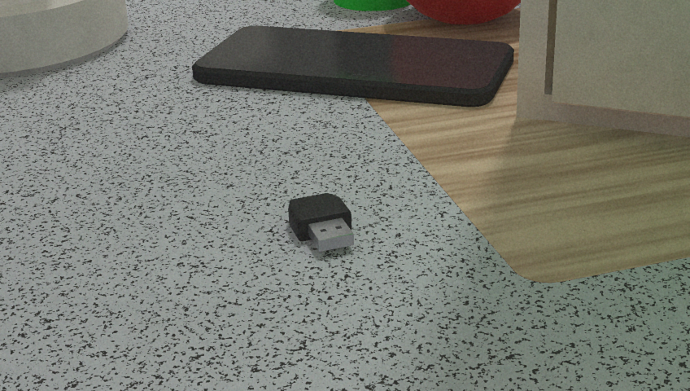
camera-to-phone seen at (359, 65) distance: 478 millimetres
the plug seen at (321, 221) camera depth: 347 millimetres
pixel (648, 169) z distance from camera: 388 millimetres
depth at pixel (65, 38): 508 millimetres
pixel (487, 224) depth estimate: 354 millimetres
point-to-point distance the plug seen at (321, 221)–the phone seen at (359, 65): 148 millimetres
